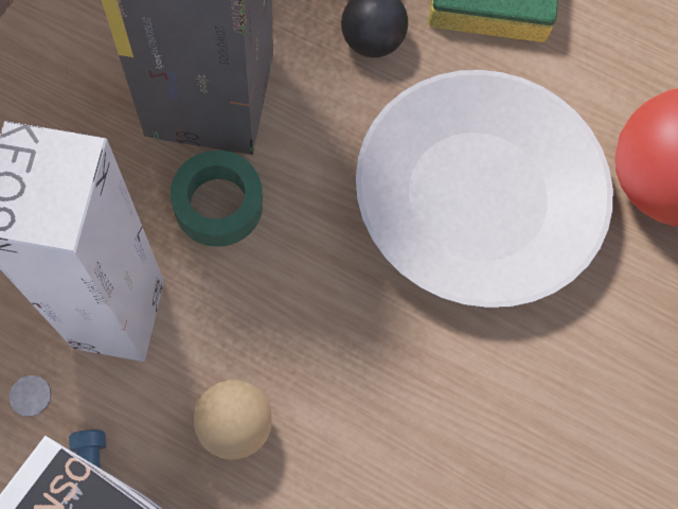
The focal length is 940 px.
If I'm looking through this camera, how far away is pixel (653, 503)? About 0.492 metres.
In this picture, how far from the camera is the ball located at (374, 27)? About 0.537 metres.
How far from the camera would you say the coin located at (30, 396) is? About 0.490 metres.
